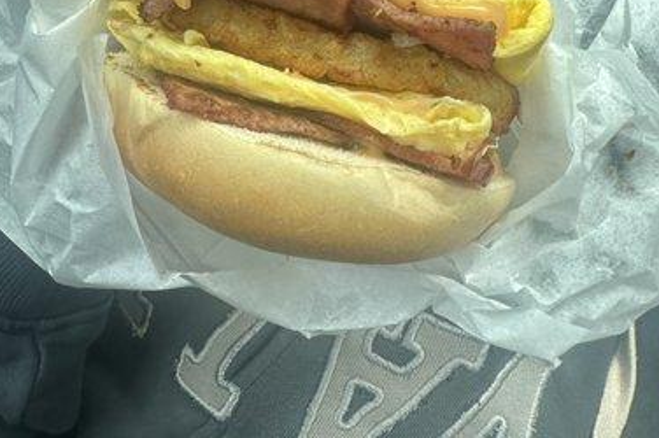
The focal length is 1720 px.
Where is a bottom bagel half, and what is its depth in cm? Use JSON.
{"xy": [291, 183], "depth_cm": 41.2}
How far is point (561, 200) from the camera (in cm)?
47.4
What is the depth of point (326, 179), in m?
0.411
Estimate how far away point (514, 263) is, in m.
0.477
